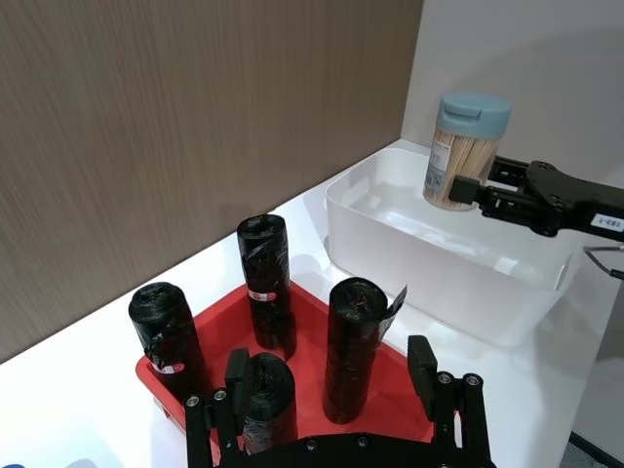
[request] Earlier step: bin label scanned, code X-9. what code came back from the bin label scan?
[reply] X-9
[request] Report the depth value at the red bin @ (158,387). Tell me briefly.
[reply] 0.328 m, roughly.
[request] Which lies at a shorter distance from the camera: point (54,365) or point (385,320)? Tell me briefly.
[reply] Closer: point (385,320)
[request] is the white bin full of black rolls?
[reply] No, the black rolls are at the red tray, not in the white bin.
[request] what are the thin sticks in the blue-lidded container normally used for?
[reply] Picking teeth or food
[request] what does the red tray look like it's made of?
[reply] It looks like it's made of plastic.
